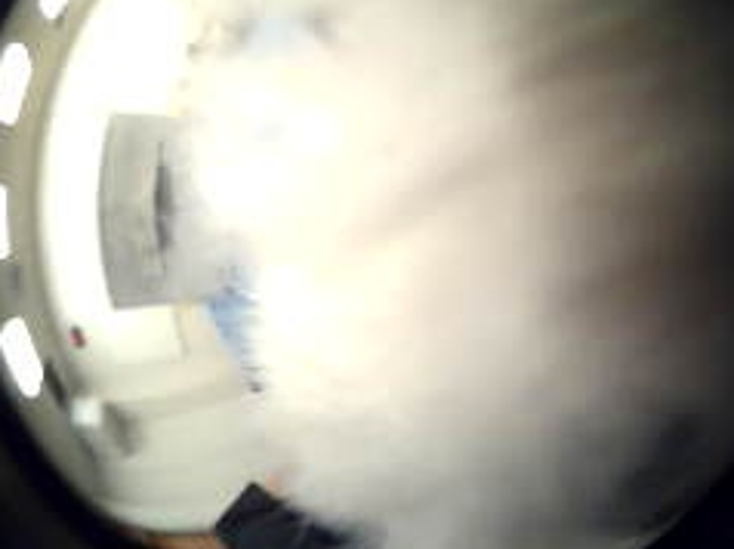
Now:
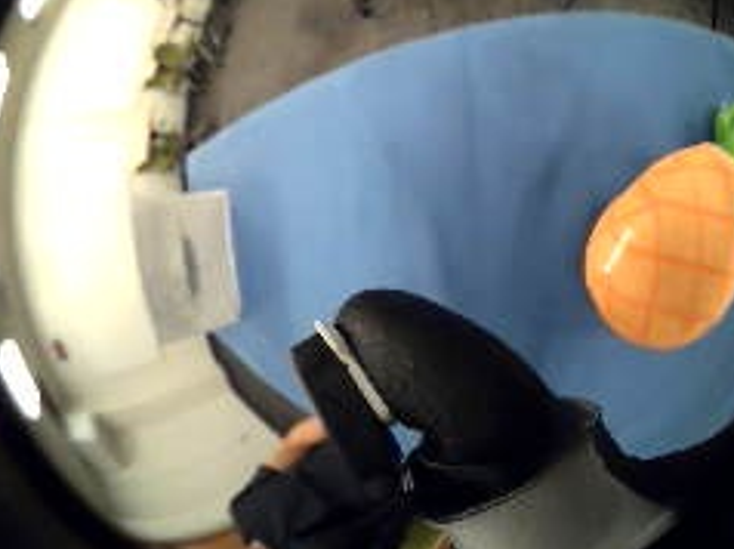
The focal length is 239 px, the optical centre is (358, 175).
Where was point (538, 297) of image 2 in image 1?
out of view
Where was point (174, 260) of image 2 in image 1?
[142, 196]
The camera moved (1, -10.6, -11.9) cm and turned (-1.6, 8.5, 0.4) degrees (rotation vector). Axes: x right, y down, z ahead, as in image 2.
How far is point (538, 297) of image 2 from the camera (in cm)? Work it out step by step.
Match in image 1: out of view, so can't triangulate
Depth by eye ≈ 12.4 cm
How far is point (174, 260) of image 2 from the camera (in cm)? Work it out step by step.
Match in image 1: (142, 196)
Lens distortion: too large to triangulate
Depth by eye ≈ 28.3 cm
